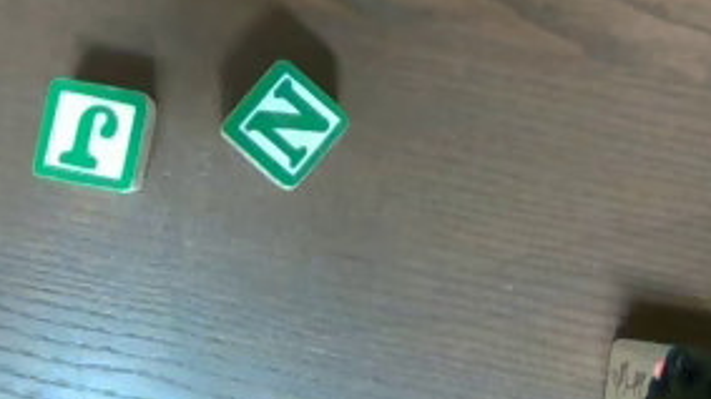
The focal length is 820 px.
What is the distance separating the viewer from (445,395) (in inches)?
11.27

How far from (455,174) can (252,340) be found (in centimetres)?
8.8

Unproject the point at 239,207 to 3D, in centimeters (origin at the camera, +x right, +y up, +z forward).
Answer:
(-3.9, -0.2, 27.3)

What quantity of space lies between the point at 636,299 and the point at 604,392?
33 mm

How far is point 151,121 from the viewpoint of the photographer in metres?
0.25

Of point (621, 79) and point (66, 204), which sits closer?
point (66, 204)

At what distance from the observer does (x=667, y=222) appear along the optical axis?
297mm

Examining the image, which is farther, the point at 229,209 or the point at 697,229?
the point at 697,229

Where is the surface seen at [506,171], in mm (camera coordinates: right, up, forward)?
(51, 10, 287)

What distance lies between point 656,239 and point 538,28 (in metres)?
0.08

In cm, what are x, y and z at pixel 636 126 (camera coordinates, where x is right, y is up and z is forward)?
(9.7, 2.6, 29.4)

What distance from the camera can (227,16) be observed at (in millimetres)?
270

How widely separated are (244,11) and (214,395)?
0.421ft

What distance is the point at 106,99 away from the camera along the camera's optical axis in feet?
0.77

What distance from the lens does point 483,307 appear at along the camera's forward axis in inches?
11.31

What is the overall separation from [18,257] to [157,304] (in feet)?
0.16

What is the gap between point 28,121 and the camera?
0.857 ft

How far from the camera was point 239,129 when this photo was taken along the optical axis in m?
0.24

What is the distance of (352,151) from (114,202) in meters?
0.08

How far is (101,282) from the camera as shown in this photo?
267mm

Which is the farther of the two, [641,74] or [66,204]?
[641,74]
